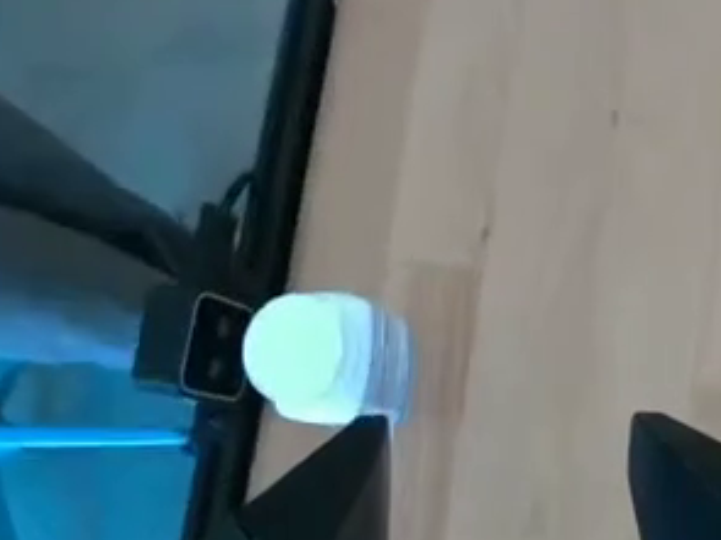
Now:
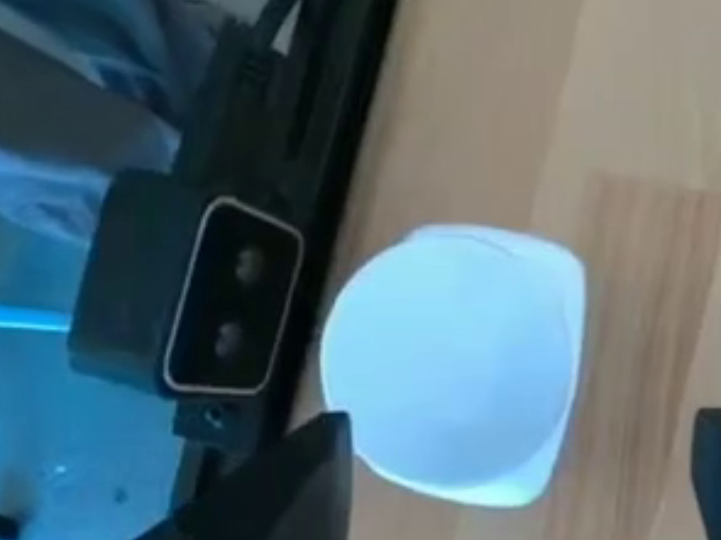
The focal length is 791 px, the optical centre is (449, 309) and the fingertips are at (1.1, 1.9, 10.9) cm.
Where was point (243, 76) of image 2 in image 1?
[218, 232]
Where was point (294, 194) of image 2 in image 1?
[250, 292]
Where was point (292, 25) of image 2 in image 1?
[245, 199]
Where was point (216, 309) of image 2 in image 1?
[207, 352]
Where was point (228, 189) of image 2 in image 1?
[209, 288]
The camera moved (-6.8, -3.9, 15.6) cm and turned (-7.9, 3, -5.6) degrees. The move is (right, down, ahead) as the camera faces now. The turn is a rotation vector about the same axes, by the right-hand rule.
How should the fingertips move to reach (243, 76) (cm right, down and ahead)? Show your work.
Same point in image 1: (218, 232)
Lens distortion: small
Without the rotation = (218, 232) rotated by (7.9, -3, 5.6) degrees = (180, 92)
Shift in x = 180 - 243 = -63 px
Pixels from centre = 180 - 449 = -269 px
Depth = (focal length * move right - pixels from centre * move ahead) / shift = (791 * (-6.8) - (-269) * 15.6) / (-63) = (-5378.8 - (-4196.4)) / (-63) = -1182.4 / (-63) = 18.8 cm
Right of the camera = (x - centre x) * depth / focal length = (243 - 449) * 18.8 / 791 = -4.9 cm
Down from the camera = (y - centre y) * depth / focal length = (76 - 309) * 18.8 / 791 = -5.5 cm
Offset = (right, down, depth) - fingertips = (-4.9, -5.5, 18.8) - (1.1, 1.9, 10.9) = (-6.0, -7.4, 7.9) cm
Between the fingers? no
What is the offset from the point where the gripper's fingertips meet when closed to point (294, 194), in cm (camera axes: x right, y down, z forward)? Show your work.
Same point in image 1: (250, 292)
Lens distortion: small
Without the rotation = (250, 292) rotated by (7.9, -3, 5.6) degrees = (210, 159)
Shift in x = 210 - 294 = -84 px
Pixels from centre = 210 - 449 = -239 px
Depth = (focal length * move right - pixels from centre * move ahead) / shift = (791 * (-6.8) - (-239) * 15.6) / (-84) = (-5378.8 - (-3728.4)) / (-84) = -1650.4 / (-84) = 19.6 cm
Right of the camera = (x - centre x) * depth / focal length = (294 - 449) * 19.6 / 791 = -3.8 cm
Down from the camera = (y - centre y) * depth / focal length = (194 - 309) * 19.6 / 791 = -2.8 cm
Offset = (right, down, depth) - fingertips = (-3.8, -2.8, 19.6) - (1.1, 1.9, 10.9) = (-4.9, -4.7, 8.7) cm
Between the fingers? no
